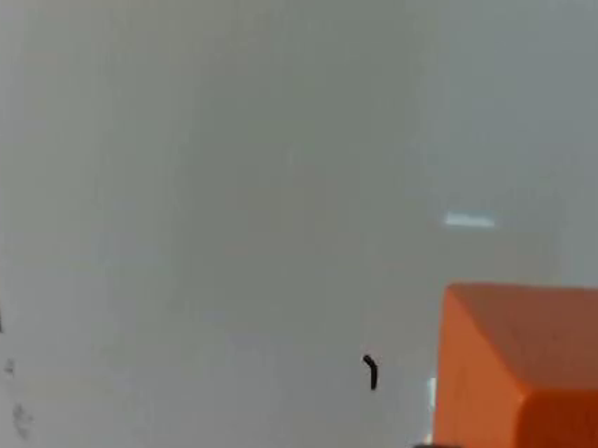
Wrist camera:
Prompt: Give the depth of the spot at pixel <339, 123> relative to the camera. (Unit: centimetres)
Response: 21.3 centimetres

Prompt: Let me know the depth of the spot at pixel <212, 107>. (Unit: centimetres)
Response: 21.3 centimetres

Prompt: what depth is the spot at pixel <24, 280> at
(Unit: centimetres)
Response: 21.9 centimetres

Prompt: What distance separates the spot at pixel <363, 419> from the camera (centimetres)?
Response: 22.0 centimetres

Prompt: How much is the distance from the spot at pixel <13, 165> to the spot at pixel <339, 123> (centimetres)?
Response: 8.2 centimetres

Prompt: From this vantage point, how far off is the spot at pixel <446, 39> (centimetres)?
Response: 21.0 centimetres

